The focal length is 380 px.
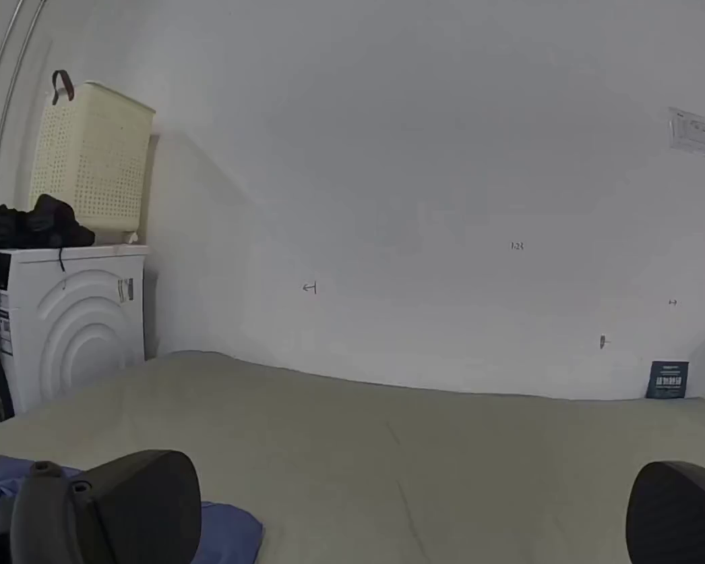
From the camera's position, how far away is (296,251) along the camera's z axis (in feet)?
4.085

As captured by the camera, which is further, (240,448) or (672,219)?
(672,219)

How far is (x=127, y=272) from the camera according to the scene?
114.4cm

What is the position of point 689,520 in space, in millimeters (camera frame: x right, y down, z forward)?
(67, 51, 47)

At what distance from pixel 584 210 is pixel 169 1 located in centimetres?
191.9

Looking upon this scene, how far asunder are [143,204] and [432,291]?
115.0cm

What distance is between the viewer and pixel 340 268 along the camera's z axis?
1.218 m

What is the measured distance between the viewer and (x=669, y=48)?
0.904 meters

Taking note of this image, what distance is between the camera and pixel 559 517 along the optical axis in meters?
0.475

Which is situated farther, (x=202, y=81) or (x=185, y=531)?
(x=202, y=81)

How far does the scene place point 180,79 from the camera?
1.310 m

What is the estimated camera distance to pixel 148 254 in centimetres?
137.7

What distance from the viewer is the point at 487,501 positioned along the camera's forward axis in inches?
21.34

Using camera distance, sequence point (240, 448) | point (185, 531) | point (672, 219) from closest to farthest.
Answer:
1. point (185, 531)
2. point (240, 448)
3. point (672, 219)

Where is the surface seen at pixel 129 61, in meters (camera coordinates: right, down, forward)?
(-1.046, -0.966, 1.367)

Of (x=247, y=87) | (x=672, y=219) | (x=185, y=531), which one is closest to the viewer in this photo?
(x=185, y=531)

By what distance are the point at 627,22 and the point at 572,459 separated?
1.485 metres

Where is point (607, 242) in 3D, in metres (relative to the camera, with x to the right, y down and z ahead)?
(0.811, -0.129, 1.033)

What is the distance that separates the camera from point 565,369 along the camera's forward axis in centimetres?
108.6

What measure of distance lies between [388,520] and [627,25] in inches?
65.83

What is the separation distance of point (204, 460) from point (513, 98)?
1.285 meters

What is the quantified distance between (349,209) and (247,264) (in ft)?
1.305
